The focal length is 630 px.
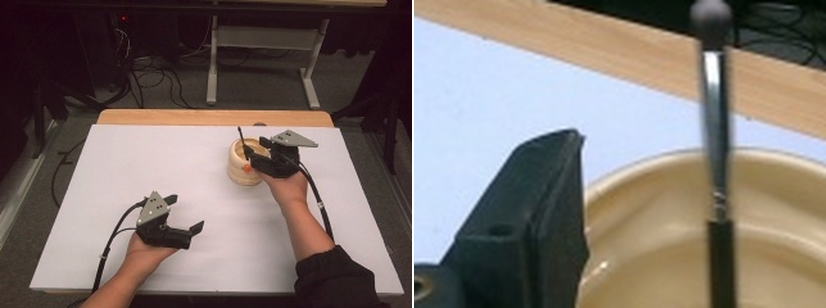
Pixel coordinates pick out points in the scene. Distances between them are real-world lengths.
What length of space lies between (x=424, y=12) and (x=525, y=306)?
0.48 metres

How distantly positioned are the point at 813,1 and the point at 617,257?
1.68m

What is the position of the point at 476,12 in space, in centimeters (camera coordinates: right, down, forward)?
(-11.3, -11.2, 51.1)

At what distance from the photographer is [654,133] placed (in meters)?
0.33

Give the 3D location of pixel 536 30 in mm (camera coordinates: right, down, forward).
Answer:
(-61, -93, 479)

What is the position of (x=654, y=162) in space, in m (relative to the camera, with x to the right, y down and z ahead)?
(0.009, 0.002, 0.155)

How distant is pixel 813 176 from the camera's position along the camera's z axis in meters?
0.15

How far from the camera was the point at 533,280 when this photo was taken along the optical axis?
2.87 inches

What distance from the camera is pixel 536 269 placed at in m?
0.07

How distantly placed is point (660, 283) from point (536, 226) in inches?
4.26

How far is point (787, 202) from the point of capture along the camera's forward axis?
160 millimetres

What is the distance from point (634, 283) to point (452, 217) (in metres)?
0.14

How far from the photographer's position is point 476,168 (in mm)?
322

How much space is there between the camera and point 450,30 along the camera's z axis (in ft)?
1.47

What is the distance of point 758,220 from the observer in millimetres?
167

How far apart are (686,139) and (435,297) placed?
26.5 centimetres

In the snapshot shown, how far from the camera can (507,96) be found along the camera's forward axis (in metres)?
0.37
